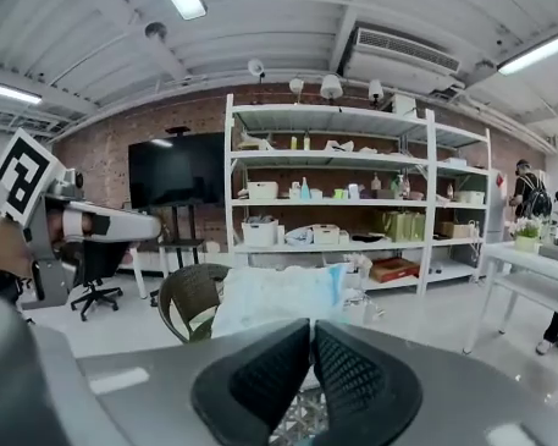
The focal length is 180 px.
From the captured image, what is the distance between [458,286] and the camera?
4.943ft

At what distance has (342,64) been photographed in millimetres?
1821

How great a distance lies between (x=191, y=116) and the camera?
2.199m

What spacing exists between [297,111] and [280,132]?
22.82 inches

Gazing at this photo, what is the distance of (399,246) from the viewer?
5.035 feet

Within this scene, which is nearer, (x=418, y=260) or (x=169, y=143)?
(x=169, y=143)

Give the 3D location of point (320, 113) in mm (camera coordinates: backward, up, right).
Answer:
(-1520, 1011, 348)

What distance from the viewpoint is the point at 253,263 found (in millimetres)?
2296

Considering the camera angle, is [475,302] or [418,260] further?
[418,260]

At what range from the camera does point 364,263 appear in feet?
4.677

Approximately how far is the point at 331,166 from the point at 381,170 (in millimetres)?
648

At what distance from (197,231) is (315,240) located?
1.600 metres

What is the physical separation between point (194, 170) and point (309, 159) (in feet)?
3.763

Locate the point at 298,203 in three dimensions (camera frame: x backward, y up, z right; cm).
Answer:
(-158.0, 17.0, 16.6)

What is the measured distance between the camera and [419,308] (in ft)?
4.394

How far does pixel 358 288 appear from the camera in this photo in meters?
1.491

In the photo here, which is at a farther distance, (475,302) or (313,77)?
(313,77)

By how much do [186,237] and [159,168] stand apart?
0.938 m

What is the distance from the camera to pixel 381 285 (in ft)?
5.223

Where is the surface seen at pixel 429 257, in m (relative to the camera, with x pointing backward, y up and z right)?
(-1.499, -0.352, 1.543)

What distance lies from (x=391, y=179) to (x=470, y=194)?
3.236ft
